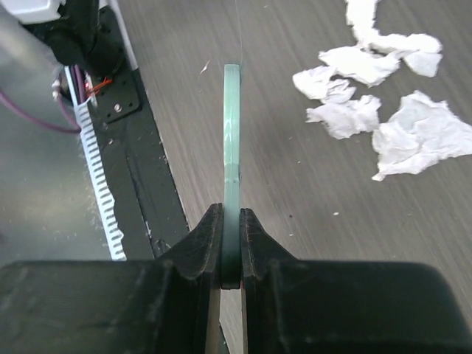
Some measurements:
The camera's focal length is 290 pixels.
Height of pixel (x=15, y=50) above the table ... 0.0 cm
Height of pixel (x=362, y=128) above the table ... 1.6 cm
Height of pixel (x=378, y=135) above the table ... 2.4 cm
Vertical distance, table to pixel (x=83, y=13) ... 11.5 cm
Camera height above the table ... 38.1 cm
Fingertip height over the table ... 23.5 cm
